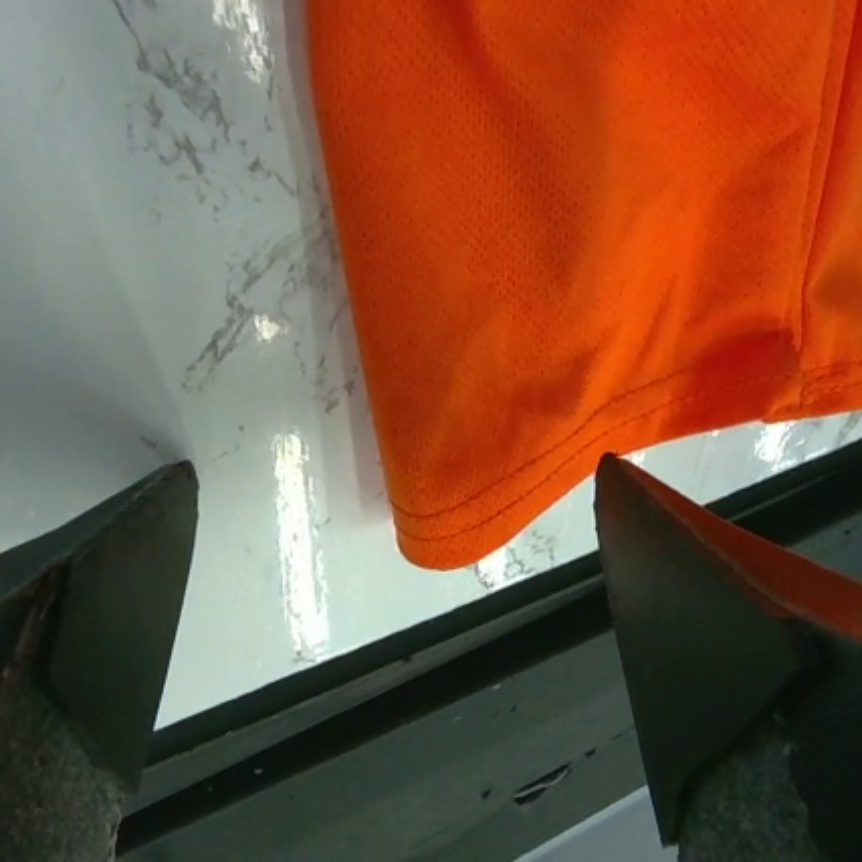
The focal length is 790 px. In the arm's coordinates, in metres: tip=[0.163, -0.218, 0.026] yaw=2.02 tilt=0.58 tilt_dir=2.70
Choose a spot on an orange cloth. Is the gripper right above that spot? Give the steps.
Orange cloth: at (679, 160)
Going straight down, the gripper lands at: (349, 428)
Error right in the picture ≈ 0.072 m
Error up in the picture ≈ 0.048 m
Picture right, in the arm's axes = (cos(yaw), sin(yaw)) = (cos(2.02), sin(2.02)) = (-0.434, 0.901)
Picture up, in the arm's axes = (-sin(yaw), cos(yaw)) = (-0.901, -0.434)
Move = error right * picture right + error up * picture up = 0.072 * (-0.434, 0.901) + 0.048 * (-0.901, -0.434) = (-0.074, 0.044) m
New position = tip + move = (0.163, -0.218) + (-0.074, 0.044) = (0.089, -0.174) m
Length of the move = sqrt((-0.074)^2 + 0.044^2) = 0.086 m
Lined up (within 0.02 m)? 0.086 >= 0.02, so no
